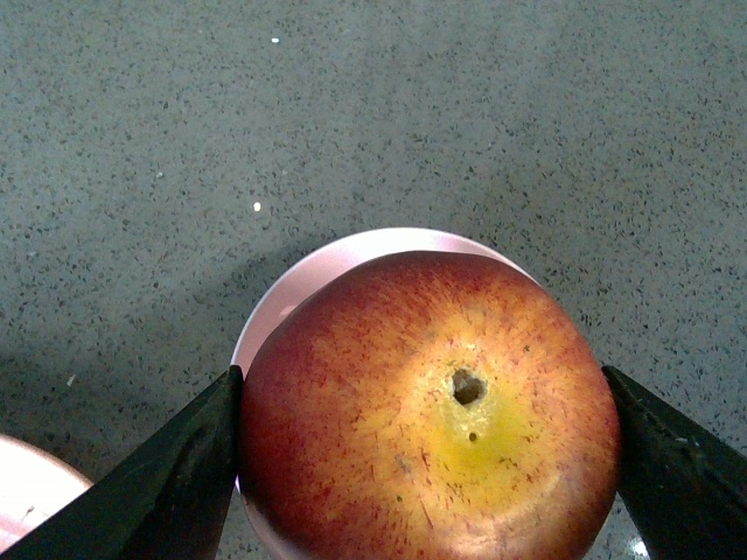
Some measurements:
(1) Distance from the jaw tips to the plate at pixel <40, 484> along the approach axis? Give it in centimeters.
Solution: Around 1.7 centimeters forward.
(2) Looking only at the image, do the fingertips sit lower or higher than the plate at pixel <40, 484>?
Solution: The fingertips are higher in the image.
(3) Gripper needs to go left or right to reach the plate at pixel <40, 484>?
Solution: Left, I think.
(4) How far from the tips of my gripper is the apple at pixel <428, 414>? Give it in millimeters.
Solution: I'd put it at 27 millimeters.
